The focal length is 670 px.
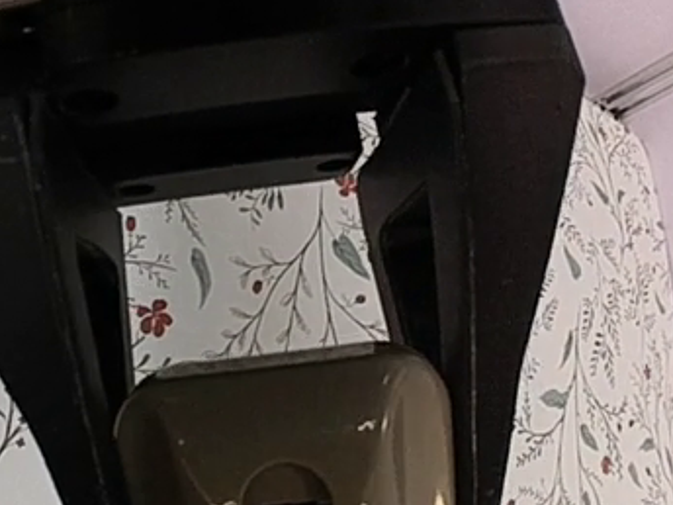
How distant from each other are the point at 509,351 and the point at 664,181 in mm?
742

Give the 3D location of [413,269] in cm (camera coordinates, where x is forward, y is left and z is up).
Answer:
(12.4, -1.4, -0.3)

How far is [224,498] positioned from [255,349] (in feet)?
0.881

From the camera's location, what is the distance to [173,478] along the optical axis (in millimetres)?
84

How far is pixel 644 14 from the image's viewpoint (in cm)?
65.9

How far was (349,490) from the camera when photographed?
8.3cm

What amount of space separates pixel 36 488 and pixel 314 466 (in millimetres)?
229

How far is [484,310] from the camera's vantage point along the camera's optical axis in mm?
86

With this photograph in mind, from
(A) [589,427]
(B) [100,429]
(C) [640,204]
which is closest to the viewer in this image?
(B) [100,429]

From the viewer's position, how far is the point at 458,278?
0.284 ft

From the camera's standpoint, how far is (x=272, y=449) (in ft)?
0.276

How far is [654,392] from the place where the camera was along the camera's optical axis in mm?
592

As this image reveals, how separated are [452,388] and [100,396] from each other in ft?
0.161

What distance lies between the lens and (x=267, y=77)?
0.290 feet

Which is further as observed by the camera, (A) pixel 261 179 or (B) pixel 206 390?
(A) pixel 261 179

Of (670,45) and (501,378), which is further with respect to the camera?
(670,45)

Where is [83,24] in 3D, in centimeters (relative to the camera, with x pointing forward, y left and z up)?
(7.5, 3.0, 2.9)

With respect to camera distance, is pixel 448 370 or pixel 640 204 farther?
pixel 640 204

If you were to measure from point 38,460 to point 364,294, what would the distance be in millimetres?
217

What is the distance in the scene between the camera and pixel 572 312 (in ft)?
1.767

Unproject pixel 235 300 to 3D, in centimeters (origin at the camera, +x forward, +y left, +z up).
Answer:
(35.2, 5.4, -2.6)

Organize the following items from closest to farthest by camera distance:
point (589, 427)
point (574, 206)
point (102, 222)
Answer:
point (102, 222) < point (589, 427) < point (574, 206)
